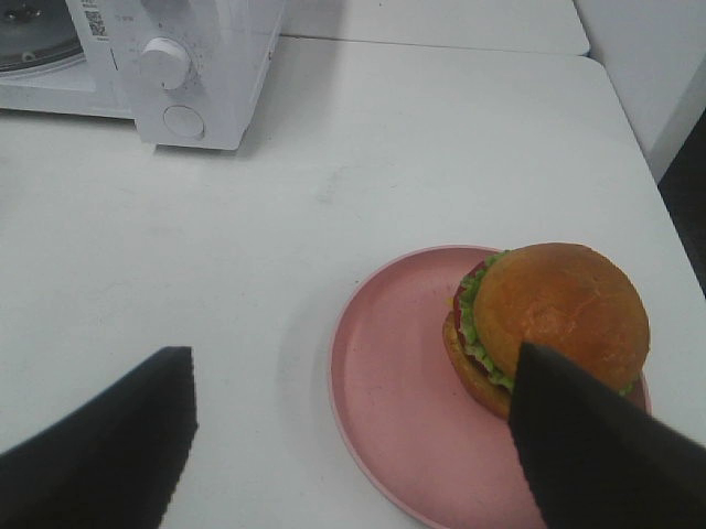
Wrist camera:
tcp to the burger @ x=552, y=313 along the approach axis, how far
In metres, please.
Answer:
The approach-axis offset between the TCP and the burger @ x=552, y=313 is 0.167 m.
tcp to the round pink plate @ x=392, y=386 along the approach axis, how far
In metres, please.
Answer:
The approach-axis offset between the TCP and the round pink plate @ x=392, y=386 is 0.217 m.
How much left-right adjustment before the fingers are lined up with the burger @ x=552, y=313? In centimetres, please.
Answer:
In the left-right direction, the burger @ x=552, y=313 is displaced from the claw by 11.3 cm right.
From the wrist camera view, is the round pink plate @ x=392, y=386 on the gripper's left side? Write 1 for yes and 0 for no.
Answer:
0
